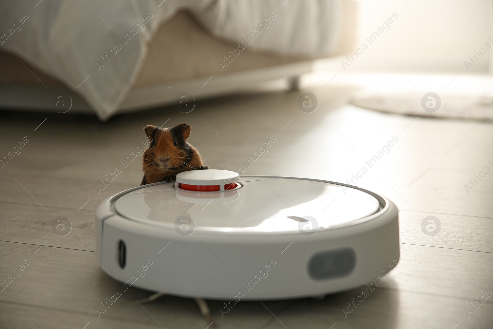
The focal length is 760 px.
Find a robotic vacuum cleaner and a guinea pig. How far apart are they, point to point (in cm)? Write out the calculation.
Robotic vacuum cleaner: at (246, 236), depth ≈ 85.2 cm
Guinea pig: at (169, 154), depth ≈ 102.2 cm
Offset across the image ≈ 14.0 cm
Depth offset = 102.2 - 85.2 = 17.0 cm
Distance = √(offset across the image² + depth offset²) = √(14.0² + 17.0²) = 22.0 cm
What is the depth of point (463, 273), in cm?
98.3
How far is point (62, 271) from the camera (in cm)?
98.7
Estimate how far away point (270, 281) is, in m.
0.852
